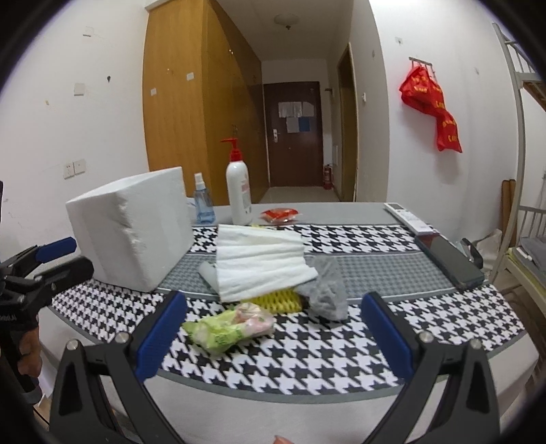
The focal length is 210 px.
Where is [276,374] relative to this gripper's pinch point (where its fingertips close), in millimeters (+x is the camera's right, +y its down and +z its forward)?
(2, 95, 32)

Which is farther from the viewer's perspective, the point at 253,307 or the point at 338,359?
the point at 253,307

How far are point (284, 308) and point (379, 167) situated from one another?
1.47 metres

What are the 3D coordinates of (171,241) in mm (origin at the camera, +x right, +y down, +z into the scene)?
(-175, 15, 330)

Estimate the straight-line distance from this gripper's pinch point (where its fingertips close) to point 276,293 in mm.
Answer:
117

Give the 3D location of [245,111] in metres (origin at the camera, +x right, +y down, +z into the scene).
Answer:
(-0.351, -1.526, 2.321)

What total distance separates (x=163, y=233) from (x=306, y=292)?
9.34 inches

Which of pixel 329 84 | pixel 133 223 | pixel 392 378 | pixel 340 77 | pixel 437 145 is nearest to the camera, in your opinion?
pixel 392 378

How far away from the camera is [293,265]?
0.848 feet

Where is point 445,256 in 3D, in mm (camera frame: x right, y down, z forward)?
(302, 42, 274)

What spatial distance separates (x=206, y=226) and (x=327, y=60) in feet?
13.15

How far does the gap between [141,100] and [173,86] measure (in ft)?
1.09

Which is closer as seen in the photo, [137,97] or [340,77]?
[137,97]

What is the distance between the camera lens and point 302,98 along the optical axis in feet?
10.64

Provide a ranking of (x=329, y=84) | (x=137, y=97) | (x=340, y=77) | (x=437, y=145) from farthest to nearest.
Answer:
(x=329, y=84)
(x=340, y=77)
(x=137, y=97)
(x=437, y=145)

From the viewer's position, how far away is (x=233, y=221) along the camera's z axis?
47.2 centimetres

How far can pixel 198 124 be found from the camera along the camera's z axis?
132.6 cm

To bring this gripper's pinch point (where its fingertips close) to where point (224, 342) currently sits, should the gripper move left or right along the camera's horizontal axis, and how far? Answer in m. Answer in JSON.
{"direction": "left", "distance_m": 0.046}

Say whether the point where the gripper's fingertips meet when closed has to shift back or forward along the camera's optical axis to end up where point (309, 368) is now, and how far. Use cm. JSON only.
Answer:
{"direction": "forward", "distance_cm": 3.5}

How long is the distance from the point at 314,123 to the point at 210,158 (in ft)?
8.88

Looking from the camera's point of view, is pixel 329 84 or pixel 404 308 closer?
pixel 404 308

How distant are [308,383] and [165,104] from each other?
5.996 ft

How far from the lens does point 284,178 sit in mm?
3938

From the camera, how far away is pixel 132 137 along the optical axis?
124.8 cm

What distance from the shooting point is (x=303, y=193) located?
11.490 ft

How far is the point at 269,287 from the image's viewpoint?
221 mm

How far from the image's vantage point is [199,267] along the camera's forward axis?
0.31 metres
